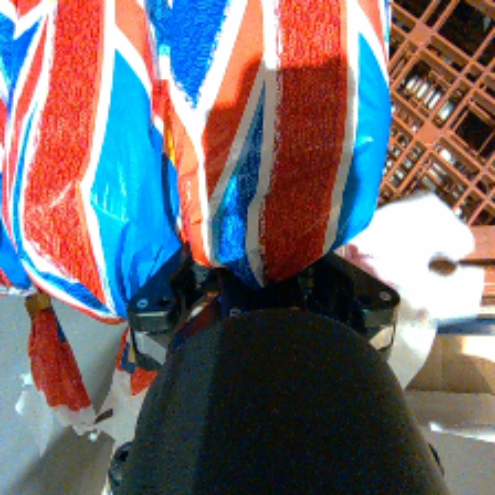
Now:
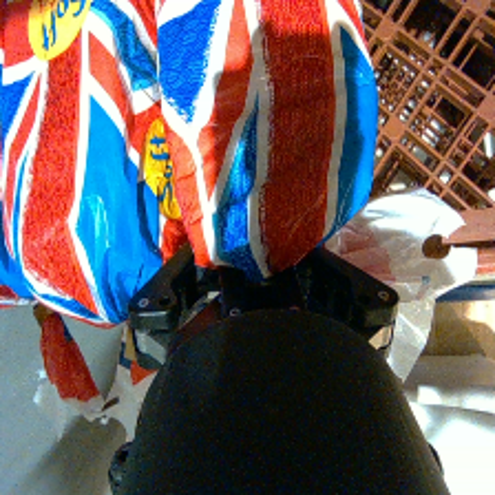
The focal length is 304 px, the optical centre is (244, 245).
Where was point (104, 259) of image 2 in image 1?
[121, 235]
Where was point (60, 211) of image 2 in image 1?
[73, 173]
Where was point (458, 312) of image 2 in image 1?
[460, 345]
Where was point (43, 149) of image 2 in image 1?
[54, 100]
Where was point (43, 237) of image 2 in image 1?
[49, 202]
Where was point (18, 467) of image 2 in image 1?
out of view
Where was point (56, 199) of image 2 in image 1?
[68, 160]
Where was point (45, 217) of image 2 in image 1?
[54, 179]
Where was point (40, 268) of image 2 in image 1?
[44, 240]
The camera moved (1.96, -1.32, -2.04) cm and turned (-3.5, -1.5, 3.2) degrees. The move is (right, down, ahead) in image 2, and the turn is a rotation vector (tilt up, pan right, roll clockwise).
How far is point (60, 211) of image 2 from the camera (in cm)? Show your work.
In image 1: (73, 173)
Lens distortion: too large to triangulate
Depth by eye ≈ 14.1 cm
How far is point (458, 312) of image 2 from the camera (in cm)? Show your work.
In image 1: (460, 345)
Lens distortion: too large to triangulate
Depth by eye ≈ 55.6 cm
